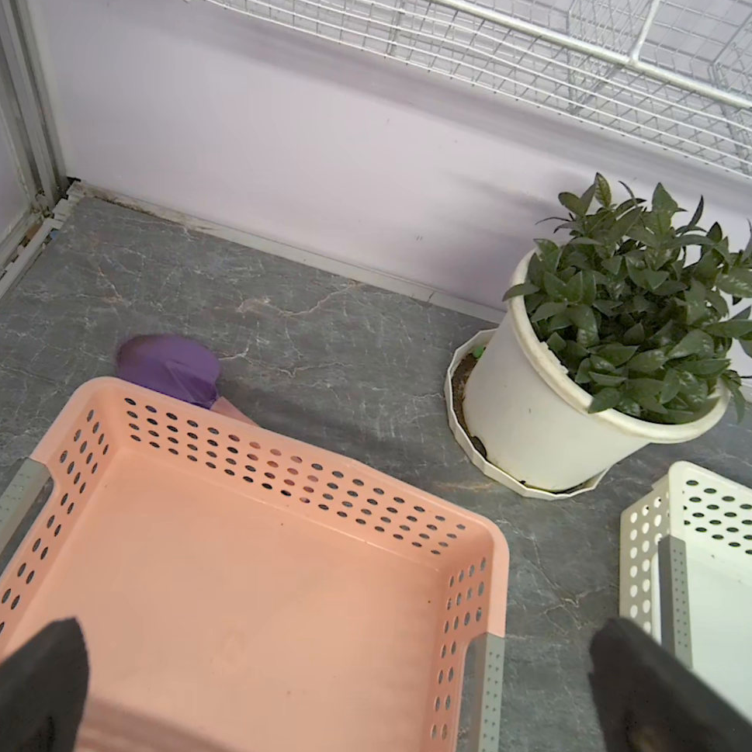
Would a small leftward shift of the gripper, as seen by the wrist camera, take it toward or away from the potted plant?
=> away from
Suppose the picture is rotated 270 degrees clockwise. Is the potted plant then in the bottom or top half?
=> top
